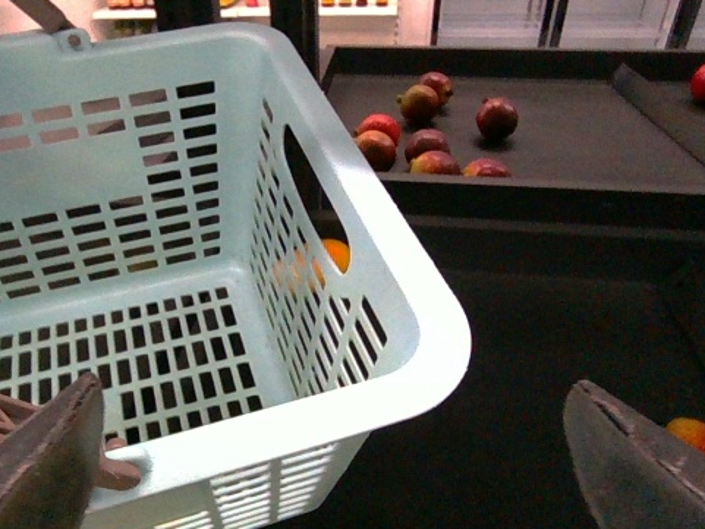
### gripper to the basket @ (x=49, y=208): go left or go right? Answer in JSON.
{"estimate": "left"}

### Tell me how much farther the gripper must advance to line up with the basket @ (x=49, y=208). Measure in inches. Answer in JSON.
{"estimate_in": 11.4}

